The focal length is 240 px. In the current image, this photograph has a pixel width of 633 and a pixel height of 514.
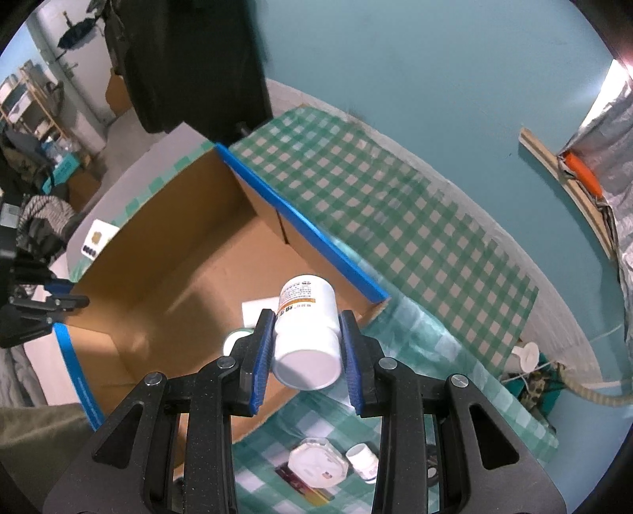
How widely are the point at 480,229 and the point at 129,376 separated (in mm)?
914

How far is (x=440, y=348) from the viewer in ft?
0.788

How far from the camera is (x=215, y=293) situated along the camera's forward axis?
0.282 metres

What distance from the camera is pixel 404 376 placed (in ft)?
0.222

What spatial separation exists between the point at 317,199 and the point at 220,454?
0.715 m

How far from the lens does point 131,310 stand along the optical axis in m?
0.279

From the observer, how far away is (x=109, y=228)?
0.329 m

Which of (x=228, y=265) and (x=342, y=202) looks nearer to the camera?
(x=228, y=265)

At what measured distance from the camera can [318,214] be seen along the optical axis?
694mm

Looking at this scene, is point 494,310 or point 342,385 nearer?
point 342,385

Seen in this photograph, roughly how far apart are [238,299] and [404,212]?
0.558 m

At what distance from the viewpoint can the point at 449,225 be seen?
643 mm

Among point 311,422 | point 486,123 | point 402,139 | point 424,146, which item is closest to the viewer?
point 311,422

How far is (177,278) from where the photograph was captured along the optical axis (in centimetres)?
29.2

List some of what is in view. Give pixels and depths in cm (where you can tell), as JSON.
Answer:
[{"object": "rope", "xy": [586, 392]}, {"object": "charger", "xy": [257, 308]}, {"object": "dark garment", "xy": [198, 59], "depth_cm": 62.7}, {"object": "white pill bottle", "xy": [309, 328], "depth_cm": 9.3}, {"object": "small white bottle", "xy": [362, 461], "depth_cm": 18.2}, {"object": "white octagonal container", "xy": [317, 463], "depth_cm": 18.8}]

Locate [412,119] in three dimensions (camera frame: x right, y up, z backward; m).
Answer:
(0.312, 0.401, -0.588)

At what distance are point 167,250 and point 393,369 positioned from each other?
0.961ft

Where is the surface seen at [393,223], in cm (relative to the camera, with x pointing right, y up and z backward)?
(24.4, 9.2, -65.2)
